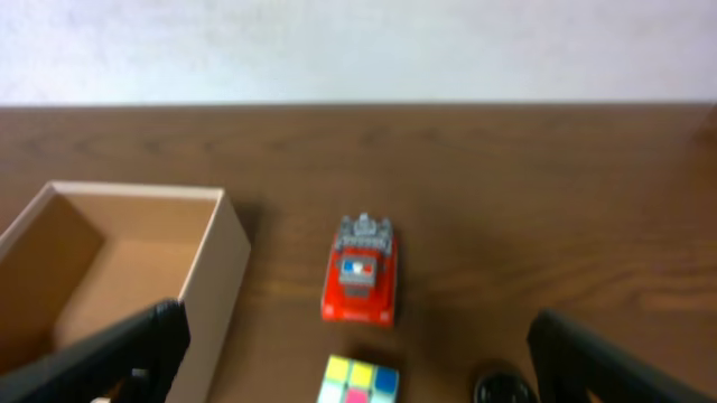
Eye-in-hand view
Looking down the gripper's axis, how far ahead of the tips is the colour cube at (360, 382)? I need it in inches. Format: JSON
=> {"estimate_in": 4.7}
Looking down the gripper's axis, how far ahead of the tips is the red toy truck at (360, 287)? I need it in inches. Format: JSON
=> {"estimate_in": 7.0}
